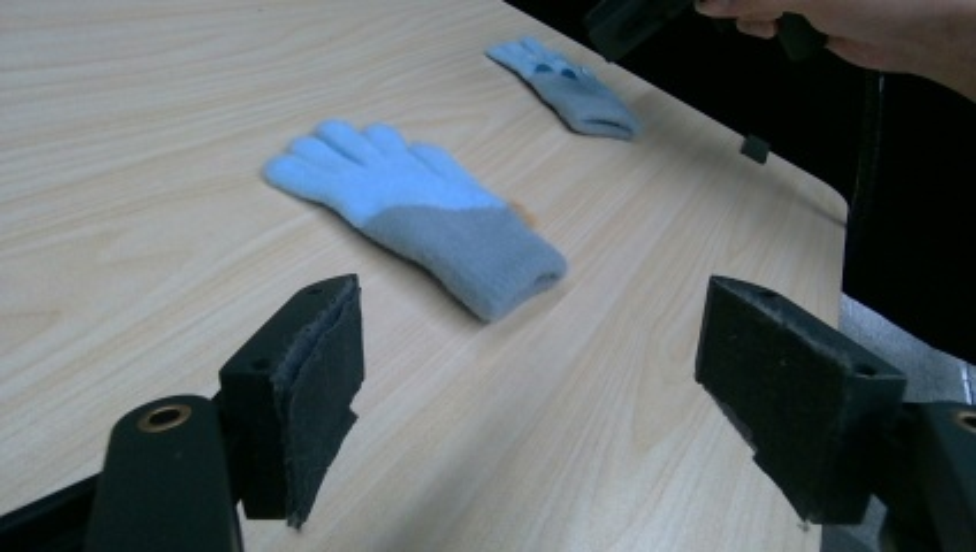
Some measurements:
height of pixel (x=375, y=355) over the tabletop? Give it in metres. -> ~0.000 meters
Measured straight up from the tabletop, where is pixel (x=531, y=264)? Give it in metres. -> ~0.018 meters
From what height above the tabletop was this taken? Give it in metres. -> ~0.147 meters
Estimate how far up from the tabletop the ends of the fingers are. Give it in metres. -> ~0.067 meters
